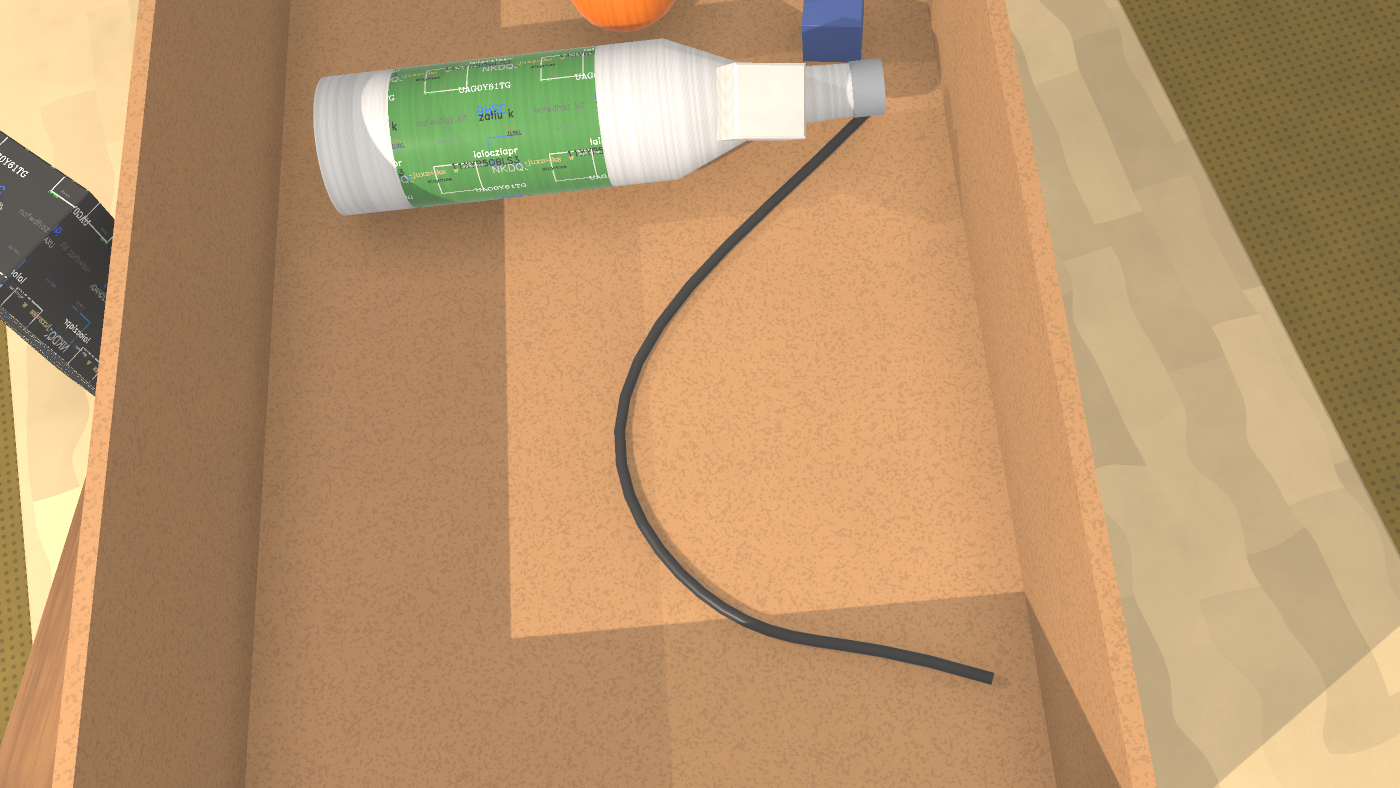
dist the cube @ column 761, row 101 to the bottle @ column 541, row 123: 11.6 centimeters.
deeper of the surface at column 1034, row 190 and the surface at column 225, row 462: The surface at column 225, row 462.
further back: the bottle @ column 541, row 123 or the surface at column 423, row 33: The surface at column 423, row 33.
true distance the block @ column 832, row 30 to the surface at column 1233, row 362: 28.2 centimeters.
camera range to the block @ column 832, row 30: 81.8 centimeters.
measured depth of the cube @ column 761, row 101: 73.9 centimeters.
true distance the surface at column 225, row 462 to the surface at column 1034, row 190: 40.8 centimeters.
the surface at column 1196, row 133 camera distance: 171.6 centimeters.
